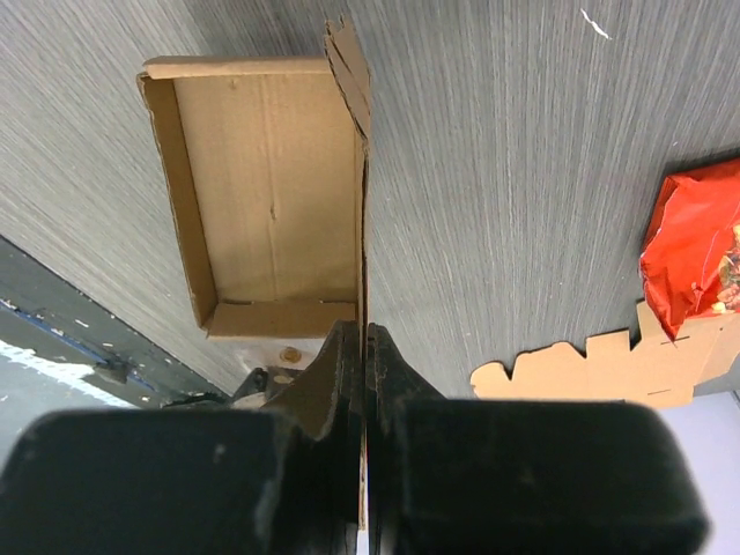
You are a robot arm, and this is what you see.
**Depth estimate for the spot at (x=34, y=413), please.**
52.9 cm.

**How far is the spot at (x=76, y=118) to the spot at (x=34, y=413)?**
45.4 cm.

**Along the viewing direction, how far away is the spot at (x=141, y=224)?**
29.9 cm.

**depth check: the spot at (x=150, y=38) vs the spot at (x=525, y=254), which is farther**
The spot at (x=525, y=254).

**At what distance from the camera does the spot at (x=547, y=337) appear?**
49.2 cm.

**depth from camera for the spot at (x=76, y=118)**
23.3 cm.

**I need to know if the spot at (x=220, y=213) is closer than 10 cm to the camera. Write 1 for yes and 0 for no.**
0

